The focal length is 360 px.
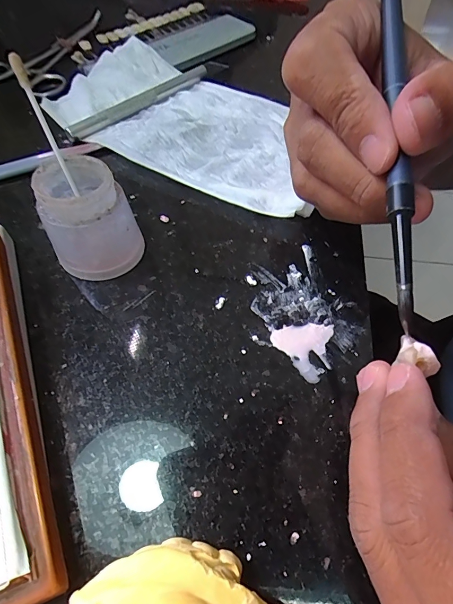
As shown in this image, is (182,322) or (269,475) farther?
(182,322)

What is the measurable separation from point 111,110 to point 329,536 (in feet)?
0.878

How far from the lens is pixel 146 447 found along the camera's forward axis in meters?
0.126

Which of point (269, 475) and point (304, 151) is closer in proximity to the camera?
point (269, 475)

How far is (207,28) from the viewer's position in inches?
13.19

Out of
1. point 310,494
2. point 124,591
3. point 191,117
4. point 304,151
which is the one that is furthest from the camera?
point 191,117

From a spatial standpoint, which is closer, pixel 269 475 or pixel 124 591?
pixel 124 591

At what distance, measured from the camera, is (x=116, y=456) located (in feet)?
0.409

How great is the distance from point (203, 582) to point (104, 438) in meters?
0.066

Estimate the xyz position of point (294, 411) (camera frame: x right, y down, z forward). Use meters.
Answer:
(0.027, 0.043, 0.133)

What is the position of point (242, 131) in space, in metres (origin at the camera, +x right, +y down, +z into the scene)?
(0.012, -0.109, 0.250)

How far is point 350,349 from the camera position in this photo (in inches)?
5.90

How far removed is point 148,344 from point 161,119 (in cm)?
16.5

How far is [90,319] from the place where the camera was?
16.3 cm

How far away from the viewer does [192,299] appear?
0.552ft

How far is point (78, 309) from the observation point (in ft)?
0.543

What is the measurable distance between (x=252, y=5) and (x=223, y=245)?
338mm

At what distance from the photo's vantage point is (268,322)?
0.525ft

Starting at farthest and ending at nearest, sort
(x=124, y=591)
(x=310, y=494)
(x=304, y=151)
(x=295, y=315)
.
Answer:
(x=295, y=315), (x=304, y=151), (x=310, y=494), (x=124, y=591)

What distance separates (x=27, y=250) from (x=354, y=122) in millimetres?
158

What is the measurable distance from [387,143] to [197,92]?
201mm

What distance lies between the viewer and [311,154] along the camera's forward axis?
0.457 ft

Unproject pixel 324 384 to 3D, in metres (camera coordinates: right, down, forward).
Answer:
(0.040, 0.034, 0.140)
